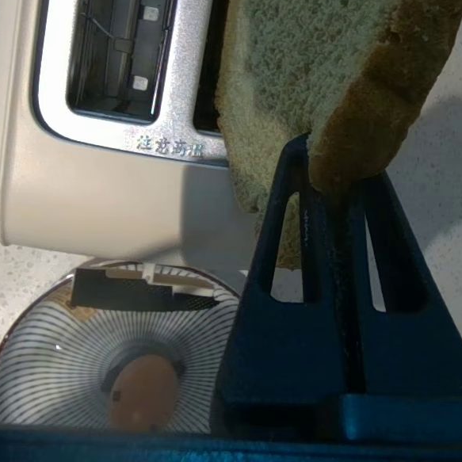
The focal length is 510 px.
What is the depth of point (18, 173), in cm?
16.7
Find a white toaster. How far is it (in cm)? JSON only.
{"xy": [85, 200], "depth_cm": 17.3}
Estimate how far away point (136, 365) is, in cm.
33.7
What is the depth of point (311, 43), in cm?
12.2
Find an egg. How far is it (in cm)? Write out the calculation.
Position in the image: (145, 393)
Edges: (111, 393), (178, 393)
Size in the image = 178 - 111 = 67 px
Actual size: about 4.3 cm
Distance from the camera = focal length * actual size / size in the image = 510 * 4.3 / 67 = 32.7 cm
